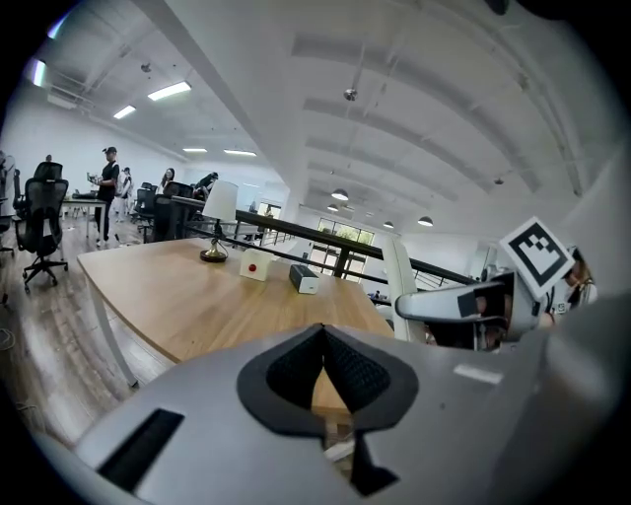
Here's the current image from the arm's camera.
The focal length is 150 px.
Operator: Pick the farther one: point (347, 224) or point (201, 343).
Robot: point (347, 224)
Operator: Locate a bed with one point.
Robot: not in frame
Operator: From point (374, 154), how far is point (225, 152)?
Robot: about 4.93 m
